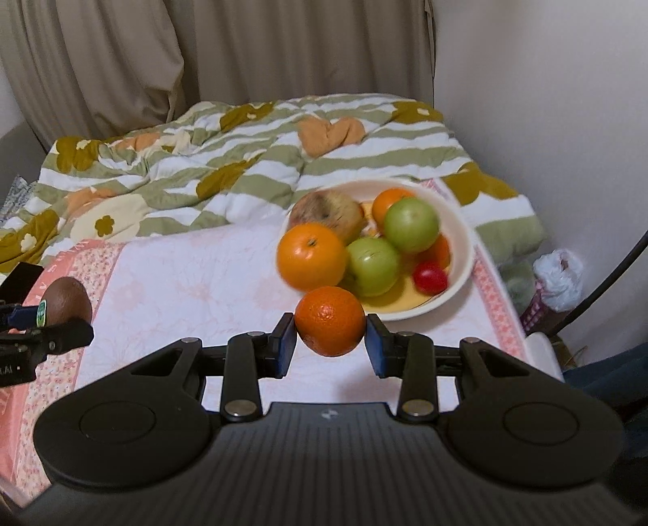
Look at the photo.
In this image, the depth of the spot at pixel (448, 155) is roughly 0.761 m.
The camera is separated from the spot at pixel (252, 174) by 0.702 m.
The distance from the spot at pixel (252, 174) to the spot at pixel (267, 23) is 0.857 m.
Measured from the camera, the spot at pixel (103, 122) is 1.075 m away.
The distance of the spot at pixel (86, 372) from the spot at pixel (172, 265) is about 0.175 m.
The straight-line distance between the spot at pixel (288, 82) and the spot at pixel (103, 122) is 0.942 m.
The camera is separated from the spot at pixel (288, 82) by 1.247 m.
